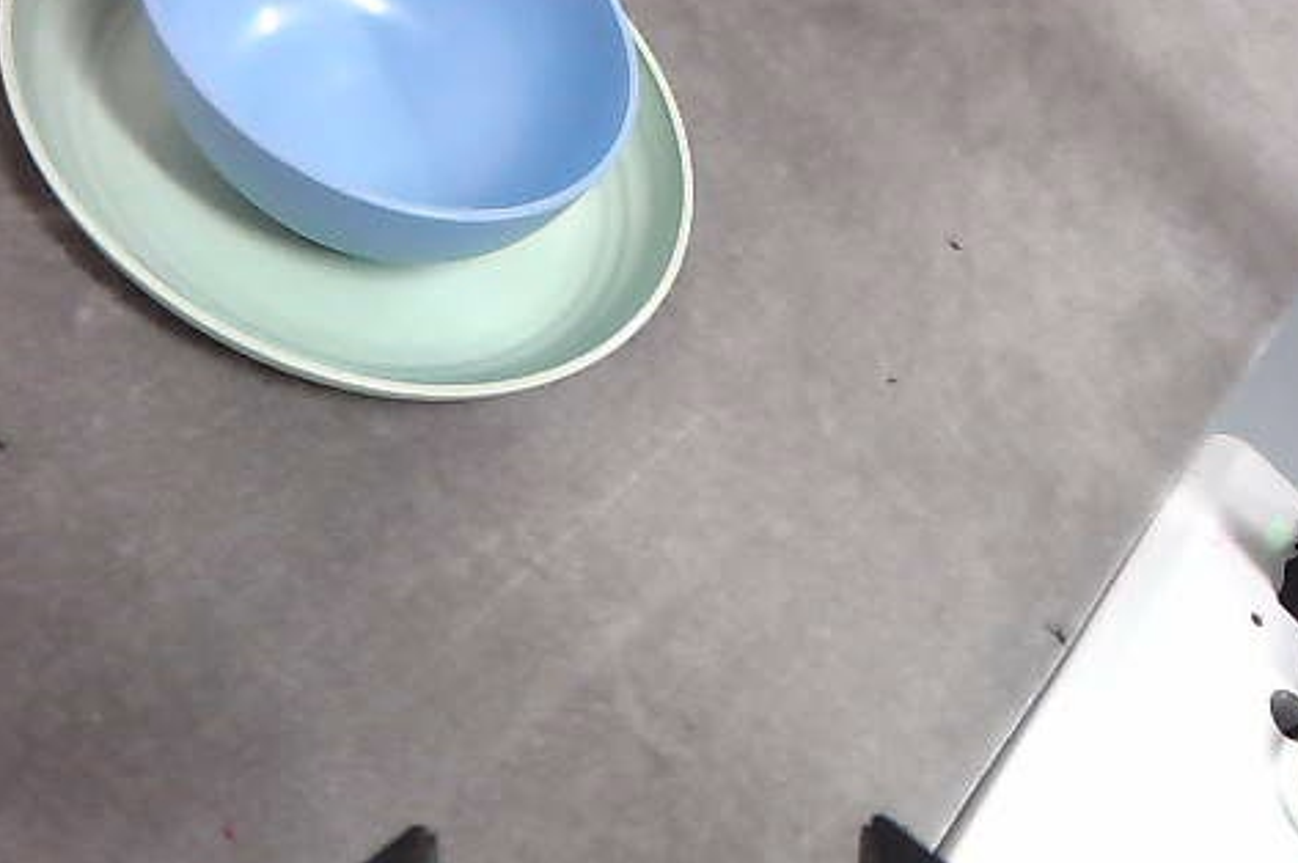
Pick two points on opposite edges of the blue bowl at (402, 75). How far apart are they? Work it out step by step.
Actual size ≈ 13.5 cm
Edge pixels: (166, 79), (636, 79)
Size in the image = 636 - 166 = 470 px
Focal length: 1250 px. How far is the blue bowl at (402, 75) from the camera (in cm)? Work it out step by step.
Depth = focal length · actual size / size in the image = 1250 · 13.5 / 470 = 35.9 cm
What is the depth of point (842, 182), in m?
0.480
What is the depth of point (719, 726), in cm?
36.3
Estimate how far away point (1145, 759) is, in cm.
43.0
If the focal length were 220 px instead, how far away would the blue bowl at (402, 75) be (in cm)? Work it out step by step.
Depth = focal length · actual size / size in the image = 220 · 13.5 / 470 = 6.3 cm
